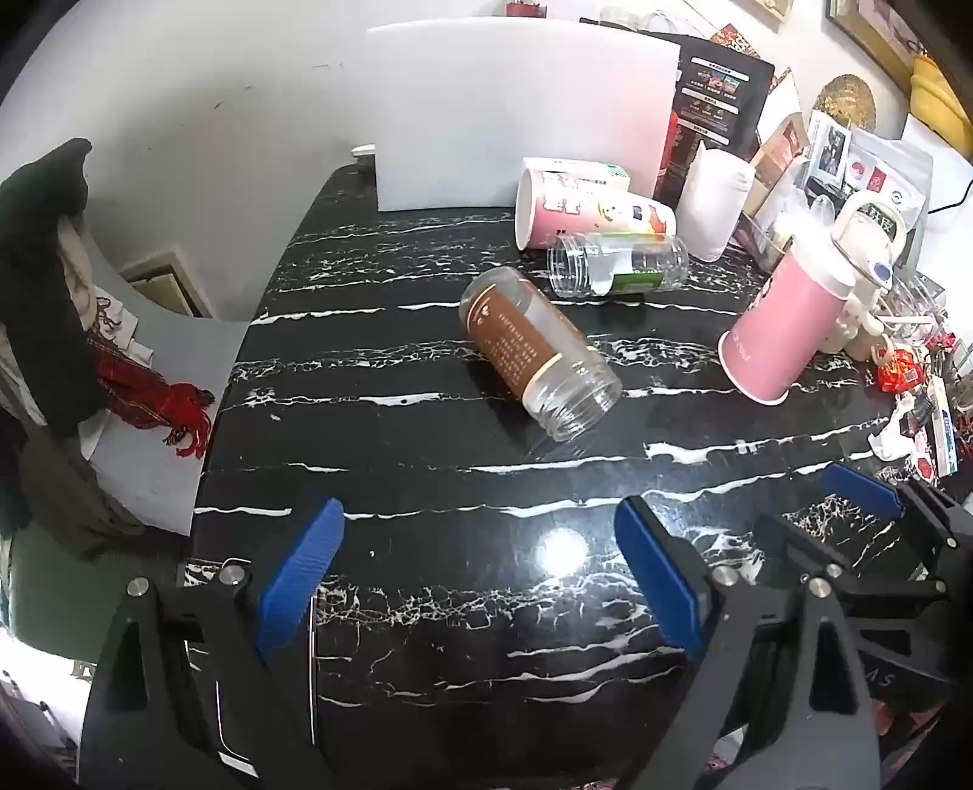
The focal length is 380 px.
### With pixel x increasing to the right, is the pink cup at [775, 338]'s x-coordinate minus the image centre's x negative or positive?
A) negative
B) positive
B

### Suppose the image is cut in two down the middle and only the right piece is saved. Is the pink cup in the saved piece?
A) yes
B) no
A

